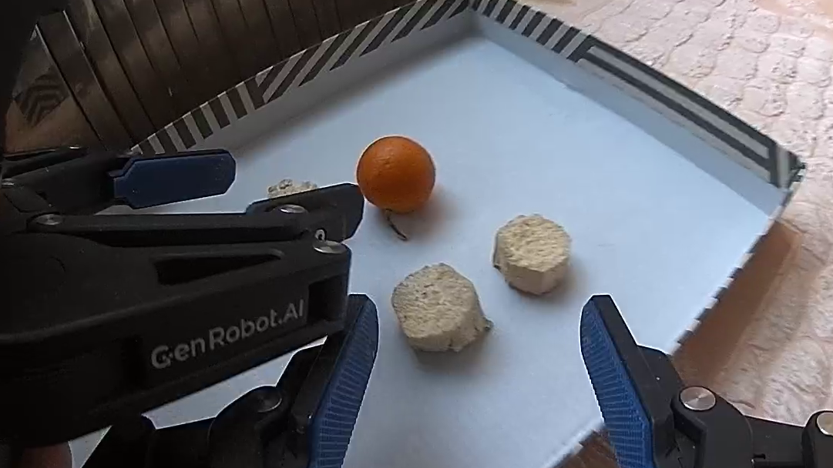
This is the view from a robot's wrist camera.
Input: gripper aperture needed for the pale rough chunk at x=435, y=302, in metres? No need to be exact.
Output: 0.03 m wide.
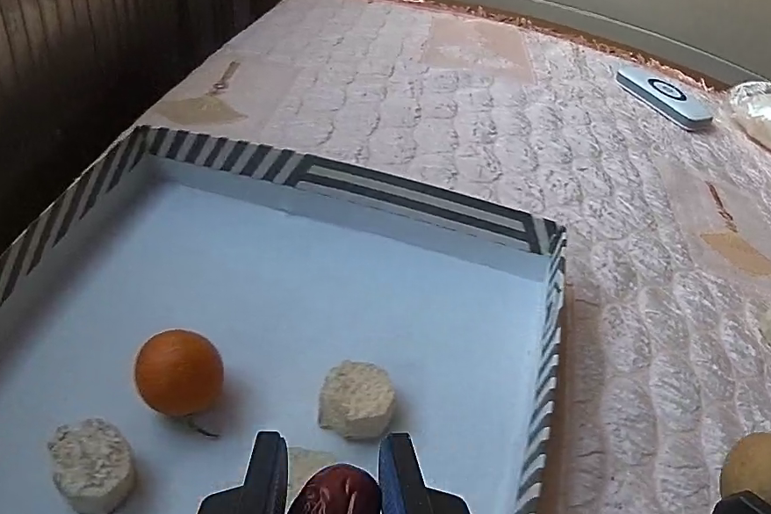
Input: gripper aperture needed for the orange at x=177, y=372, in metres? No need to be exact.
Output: 0.03 m wide.
